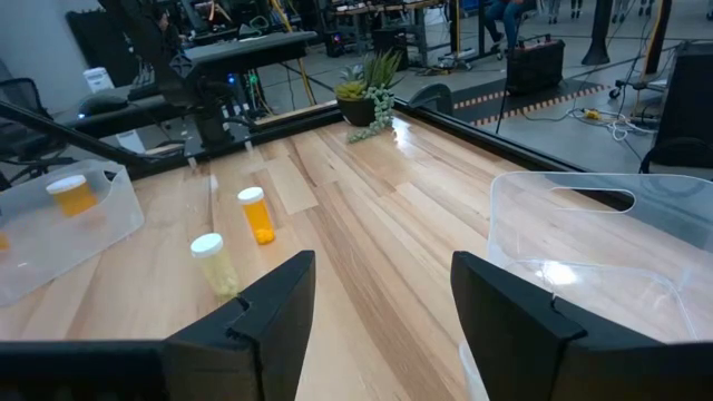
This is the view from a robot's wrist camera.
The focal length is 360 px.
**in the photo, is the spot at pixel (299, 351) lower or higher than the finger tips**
Lower.

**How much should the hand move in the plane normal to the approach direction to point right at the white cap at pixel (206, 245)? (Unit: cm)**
Left 13.6 centimetres, down 8.4 centimetres.

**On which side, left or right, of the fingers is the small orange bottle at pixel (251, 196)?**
Left.

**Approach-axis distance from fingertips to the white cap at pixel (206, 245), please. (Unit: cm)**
Around 17.5 centimetres.

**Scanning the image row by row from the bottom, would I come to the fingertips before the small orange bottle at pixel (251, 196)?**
Yes.

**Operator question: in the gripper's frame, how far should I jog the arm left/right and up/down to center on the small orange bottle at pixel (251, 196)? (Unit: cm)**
Left 11.8 centimetres, down 6.9 centimetres.

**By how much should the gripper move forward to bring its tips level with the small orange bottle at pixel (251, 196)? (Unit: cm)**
Around 25.7 centimetres.

